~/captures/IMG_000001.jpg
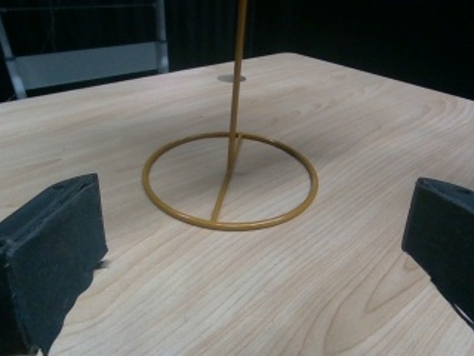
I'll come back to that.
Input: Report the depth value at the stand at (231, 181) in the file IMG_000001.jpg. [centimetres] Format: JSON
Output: {"answer_cm": 28.7}
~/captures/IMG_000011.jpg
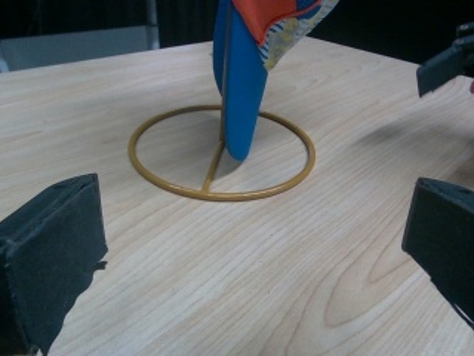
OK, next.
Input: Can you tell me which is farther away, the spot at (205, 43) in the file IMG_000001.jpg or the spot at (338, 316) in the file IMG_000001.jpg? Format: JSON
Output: {"answer": "spot at (205, 43) in the file IMG_000001.jpg"}
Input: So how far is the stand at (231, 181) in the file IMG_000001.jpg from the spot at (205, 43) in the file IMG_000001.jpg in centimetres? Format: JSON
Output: {"answer_cm": 233.4}
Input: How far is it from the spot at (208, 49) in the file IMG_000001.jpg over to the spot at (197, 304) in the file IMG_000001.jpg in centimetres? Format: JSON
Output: {"answer_cm": 248.2}
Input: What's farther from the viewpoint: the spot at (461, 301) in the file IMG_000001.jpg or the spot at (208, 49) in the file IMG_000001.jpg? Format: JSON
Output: {"answer": "spot at (208, 49) in the file IMG_000001.jpg"}
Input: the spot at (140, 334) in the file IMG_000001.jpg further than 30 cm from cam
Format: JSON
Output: {"answer": false}
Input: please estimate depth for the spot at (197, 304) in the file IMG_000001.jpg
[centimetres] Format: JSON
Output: {"answer_cm": 18.1}
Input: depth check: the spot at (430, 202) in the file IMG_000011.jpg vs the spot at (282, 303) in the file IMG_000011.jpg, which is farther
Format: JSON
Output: {"answer": "spot at (282, 303) in the file IMG_000011.jpg"}
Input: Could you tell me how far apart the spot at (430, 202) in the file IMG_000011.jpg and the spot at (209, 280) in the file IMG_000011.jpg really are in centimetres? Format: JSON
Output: {"answer_cm": 11.2}
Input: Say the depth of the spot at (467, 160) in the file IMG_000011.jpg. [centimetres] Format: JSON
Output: {"answer_cm": 28.6}
